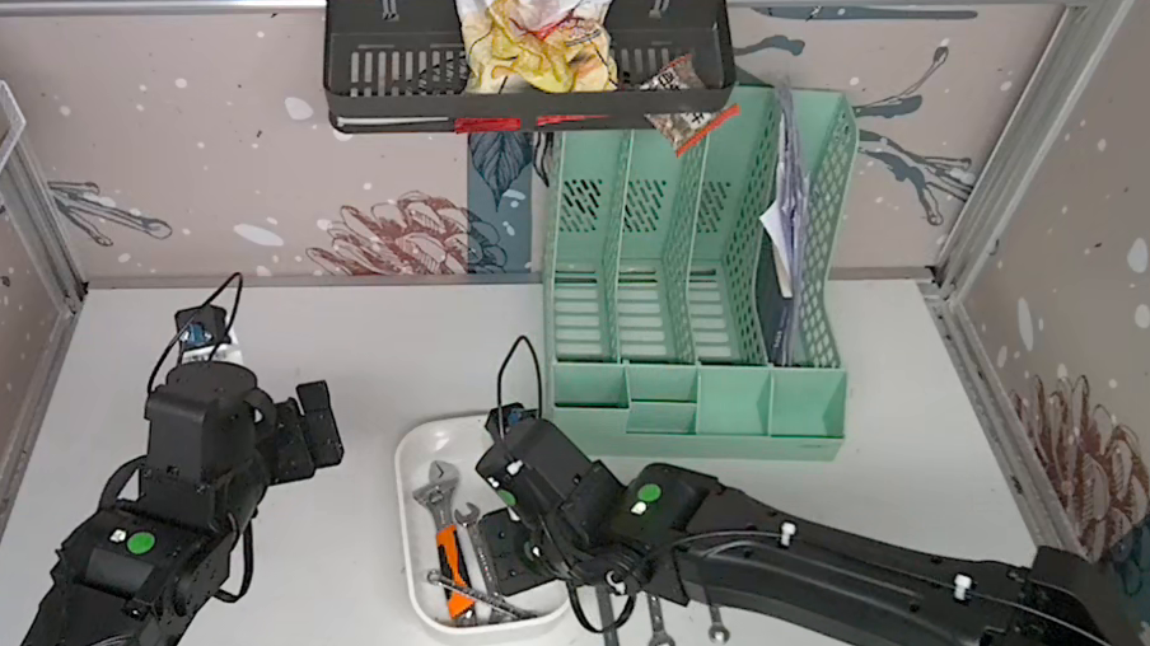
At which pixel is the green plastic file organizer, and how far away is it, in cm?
(700, 274), 123.3 cm
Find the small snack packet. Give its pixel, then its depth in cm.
(682, 129), 91.5 cm
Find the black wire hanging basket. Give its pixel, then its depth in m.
(392, 60), 0.965 m
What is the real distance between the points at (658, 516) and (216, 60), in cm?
73.2
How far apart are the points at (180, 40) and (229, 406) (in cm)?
61.4
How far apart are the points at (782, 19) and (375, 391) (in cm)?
61.9
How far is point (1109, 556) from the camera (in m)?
0.987
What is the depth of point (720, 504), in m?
0.585
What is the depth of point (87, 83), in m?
1.074
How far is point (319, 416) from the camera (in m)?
0.709
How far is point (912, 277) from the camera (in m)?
1.256
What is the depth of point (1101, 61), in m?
0.994
